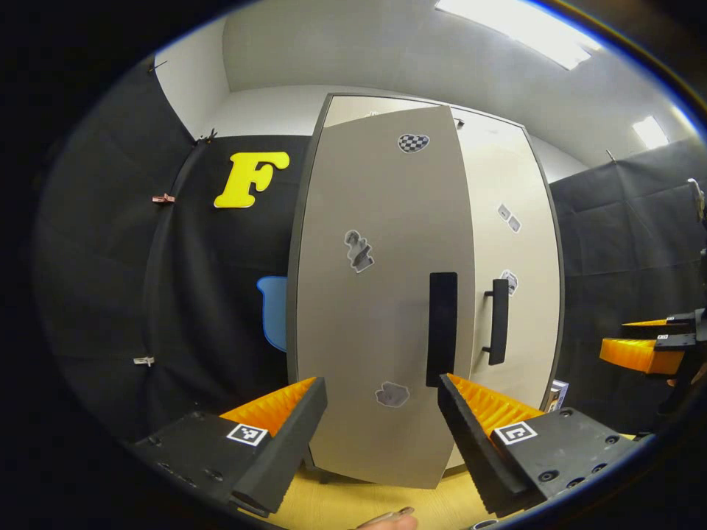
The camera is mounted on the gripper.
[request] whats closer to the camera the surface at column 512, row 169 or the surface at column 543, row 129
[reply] The surface at column 512, row 169.
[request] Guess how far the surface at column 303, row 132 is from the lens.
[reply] About 1115 mm.
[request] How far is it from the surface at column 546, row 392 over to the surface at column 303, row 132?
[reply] About 1583 mm.
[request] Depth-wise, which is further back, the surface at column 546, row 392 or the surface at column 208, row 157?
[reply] The surface at column 208, row 157.
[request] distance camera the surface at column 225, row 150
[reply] About 915 mm.
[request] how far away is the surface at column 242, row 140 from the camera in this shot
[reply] About 950 mm.
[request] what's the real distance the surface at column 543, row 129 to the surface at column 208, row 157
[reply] About 2679 mm.
